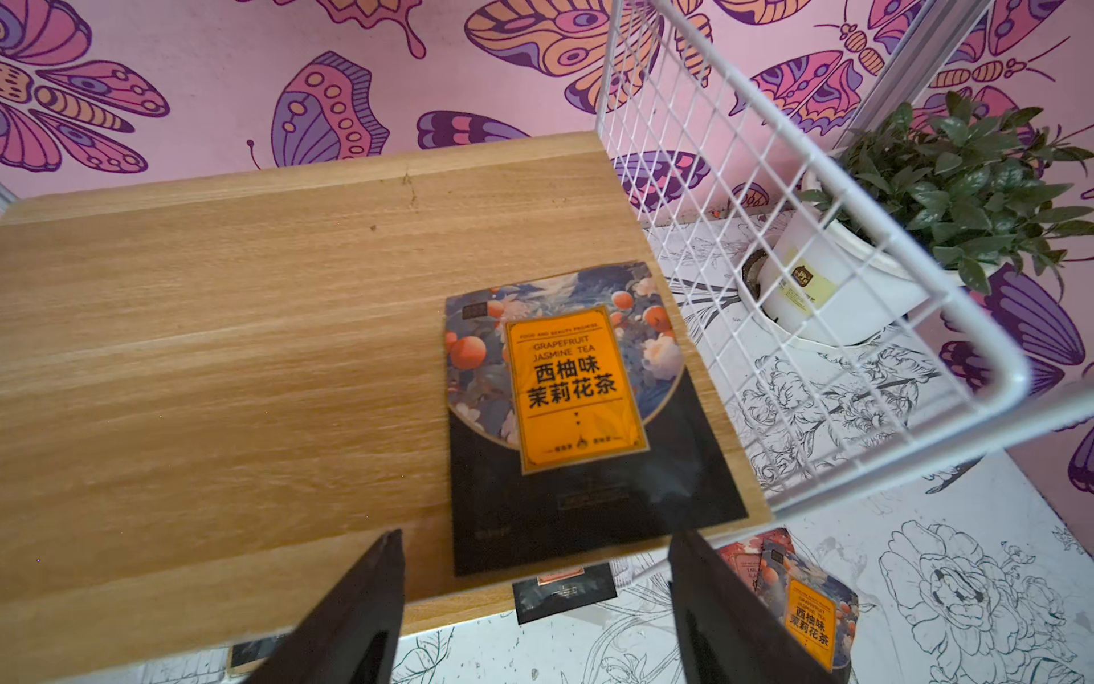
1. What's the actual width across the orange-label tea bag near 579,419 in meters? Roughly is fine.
0.04 m
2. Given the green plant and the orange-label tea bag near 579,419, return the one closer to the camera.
the orange-label tea bag
